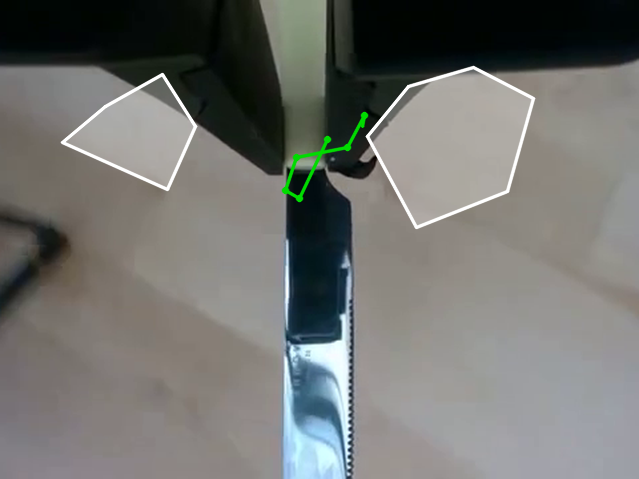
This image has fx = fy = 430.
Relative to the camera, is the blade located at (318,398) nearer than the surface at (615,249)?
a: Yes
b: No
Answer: a
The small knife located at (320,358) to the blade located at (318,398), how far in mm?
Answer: 9 millimetres
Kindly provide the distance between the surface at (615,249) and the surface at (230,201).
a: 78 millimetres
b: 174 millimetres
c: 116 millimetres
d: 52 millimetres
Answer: b
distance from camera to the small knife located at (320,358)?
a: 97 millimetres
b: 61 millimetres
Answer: a
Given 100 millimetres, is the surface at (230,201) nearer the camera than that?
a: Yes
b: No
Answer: b
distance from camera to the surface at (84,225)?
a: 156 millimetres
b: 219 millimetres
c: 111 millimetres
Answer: b
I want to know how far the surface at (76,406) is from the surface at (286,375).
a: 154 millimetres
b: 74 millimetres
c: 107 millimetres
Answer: a
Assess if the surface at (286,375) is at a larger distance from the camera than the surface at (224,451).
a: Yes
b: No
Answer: b
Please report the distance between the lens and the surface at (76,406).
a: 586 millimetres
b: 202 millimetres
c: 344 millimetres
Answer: b
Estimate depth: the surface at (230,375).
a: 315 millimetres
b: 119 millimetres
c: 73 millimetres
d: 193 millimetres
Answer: d
